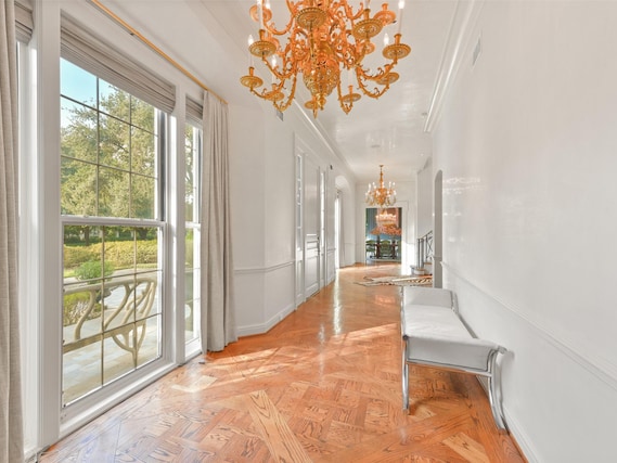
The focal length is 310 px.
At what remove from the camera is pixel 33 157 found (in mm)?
1713

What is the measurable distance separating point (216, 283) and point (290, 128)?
2643 mm

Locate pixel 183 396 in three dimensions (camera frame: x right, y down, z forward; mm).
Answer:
(-955, 1256, 2350)

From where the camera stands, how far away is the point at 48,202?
176 centimetres

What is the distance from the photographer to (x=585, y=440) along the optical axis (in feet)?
4.11

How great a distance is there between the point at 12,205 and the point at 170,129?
1733 millimetres

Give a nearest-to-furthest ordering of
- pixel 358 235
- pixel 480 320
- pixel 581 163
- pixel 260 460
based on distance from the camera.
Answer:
pixel 581 163 < pixel 260 460 < pixel 480 320 < pixel 358 235

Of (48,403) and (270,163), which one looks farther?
(270,163)

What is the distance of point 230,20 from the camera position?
2.71m

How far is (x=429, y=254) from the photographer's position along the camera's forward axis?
29.7 feet

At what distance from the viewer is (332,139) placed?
690cm

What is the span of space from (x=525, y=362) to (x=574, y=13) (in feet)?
5.45

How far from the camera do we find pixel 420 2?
2776 millimetres

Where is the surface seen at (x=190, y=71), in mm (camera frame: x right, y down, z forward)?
(-1149, -1556, 2986)

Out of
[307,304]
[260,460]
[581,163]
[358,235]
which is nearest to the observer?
[581,163]

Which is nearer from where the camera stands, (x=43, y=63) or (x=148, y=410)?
(x=43, y=63)

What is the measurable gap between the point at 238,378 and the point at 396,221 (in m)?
12.5

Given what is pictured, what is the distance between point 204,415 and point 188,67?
2.98 meters

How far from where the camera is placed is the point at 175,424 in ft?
6.56

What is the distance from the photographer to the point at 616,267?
107cm

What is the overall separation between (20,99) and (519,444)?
3.42 metres

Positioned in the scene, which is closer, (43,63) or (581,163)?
(581,163)

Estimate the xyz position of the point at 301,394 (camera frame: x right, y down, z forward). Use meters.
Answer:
(-0.05, 1.25, 2.41)
